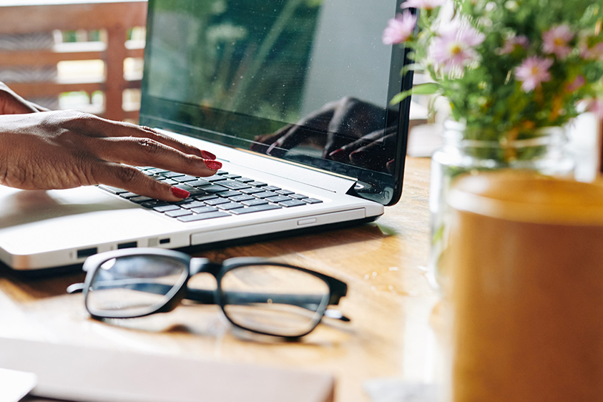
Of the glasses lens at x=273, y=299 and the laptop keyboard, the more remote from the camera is the laptop keyboard.
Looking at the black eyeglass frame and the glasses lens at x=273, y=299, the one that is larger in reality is the black eyeglass frame.
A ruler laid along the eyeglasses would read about 0.15m.
